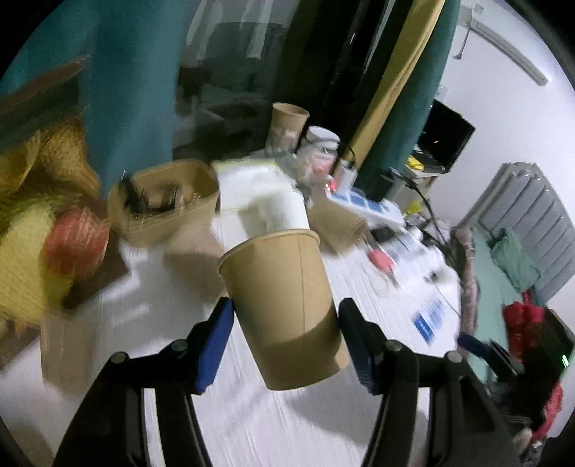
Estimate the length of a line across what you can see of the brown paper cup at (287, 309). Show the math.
True size ≈ 5.5 cm
Edges: (239, 321), (332, 298)
Size in the image = √((332 - 239)² + (321 - 298)²) = 96 px
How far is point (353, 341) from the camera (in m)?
0.093
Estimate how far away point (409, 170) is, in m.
0.892
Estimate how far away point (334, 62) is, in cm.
65.6
